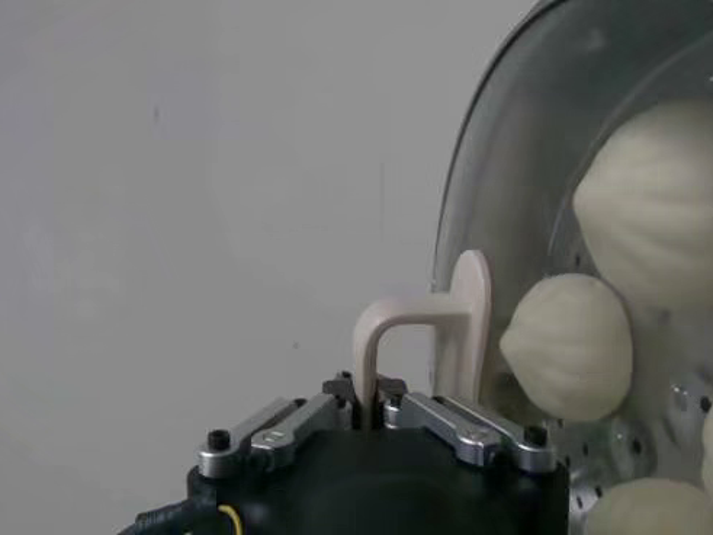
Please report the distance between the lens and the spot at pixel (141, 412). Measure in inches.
19.0 in.
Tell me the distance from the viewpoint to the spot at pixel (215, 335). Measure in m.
0.481 m.
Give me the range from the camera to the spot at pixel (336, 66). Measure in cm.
45.9 cm.
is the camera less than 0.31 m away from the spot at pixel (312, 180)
No.
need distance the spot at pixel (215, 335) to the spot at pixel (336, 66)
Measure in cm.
29.1 cm.
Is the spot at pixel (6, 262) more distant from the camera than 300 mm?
Yes.
